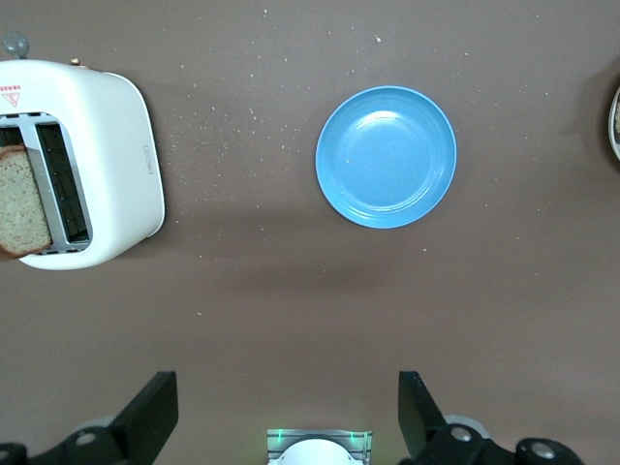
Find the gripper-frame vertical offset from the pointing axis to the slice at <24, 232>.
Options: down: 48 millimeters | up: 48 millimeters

up: 48 millimeters

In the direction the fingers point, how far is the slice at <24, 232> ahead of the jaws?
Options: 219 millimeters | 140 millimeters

219 millimeters

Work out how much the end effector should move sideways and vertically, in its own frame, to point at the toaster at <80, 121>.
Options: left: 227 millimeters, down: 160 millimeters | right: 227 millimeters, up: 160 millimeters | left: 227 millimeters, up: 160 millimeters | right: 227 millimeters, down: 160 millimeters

left: 227 millimeters, up: 160 millimeters

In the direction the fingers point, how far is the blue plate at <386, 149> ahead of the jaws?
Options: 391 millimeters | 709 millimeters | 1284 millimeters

391 millimeters

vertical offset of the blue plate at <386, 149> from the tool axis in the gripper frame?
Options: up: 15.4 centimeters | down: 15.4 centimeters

up: 15.4 centimeters

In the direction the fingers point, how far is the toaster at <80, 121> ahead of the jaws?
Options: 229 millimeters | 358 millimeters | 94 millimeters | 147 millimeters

229 millimeters

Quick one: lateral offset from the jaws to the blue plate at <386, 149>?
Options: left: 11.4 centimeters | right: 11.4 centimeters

right: 11.4 centimeters

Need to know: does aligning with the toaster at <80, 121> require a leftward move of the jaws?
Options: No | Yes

Yes

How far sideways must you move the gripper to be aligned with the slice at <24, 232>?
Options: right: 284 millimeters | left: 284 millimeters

left: 284 millimeters

